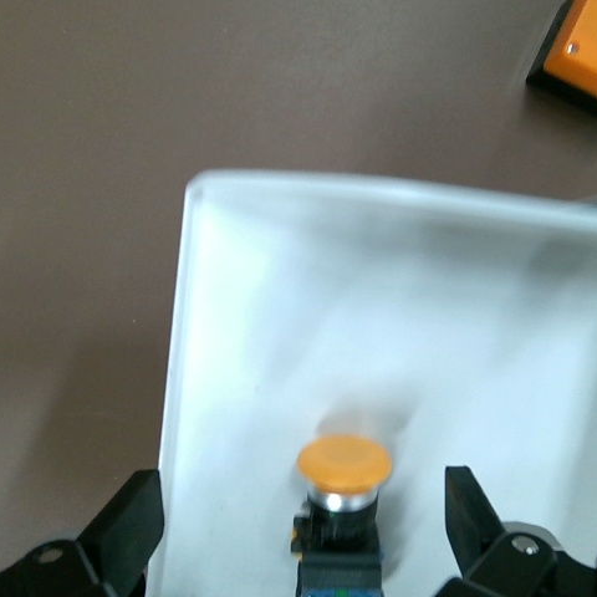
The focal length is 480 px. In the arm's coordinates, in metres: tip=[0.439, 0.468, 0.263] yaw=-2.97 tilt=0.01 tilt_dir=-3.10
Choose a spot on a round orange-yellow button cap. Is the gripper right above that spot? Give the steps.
Round orange-yellow button cap: pixel (345, 462)
Going straight down, the gripper lands at: (309, 411)
Offset right in the image ≈ 0.016 m
Offset up in the image ≈ -0.017 m
Image right, in the arm's axes = (cos(yaw), sin(yaw)) = (cos(-2.97), sin(-2.97)) = (-0.985, -0.171)
Image up, in the arm's axes = (-sin(yaw), cos(yaw)) = (0.171, -0.985)
Move = offset right * image right + offset up * image up = 0.016 * (-0.985, -0.171) + (-0.017) * (0.171, -0.985) = (-0.019, 0.014) m
Goal = tip + move = (0.439, 0.468) + (-0.019, 0.014) = (0.420, 0.482) m
Length of the move = sqrt((-0.019)^2 + 0.014^2) = 0.024 m
Lined up (within 0.02 m)? 0.024 >= 0.02, so no
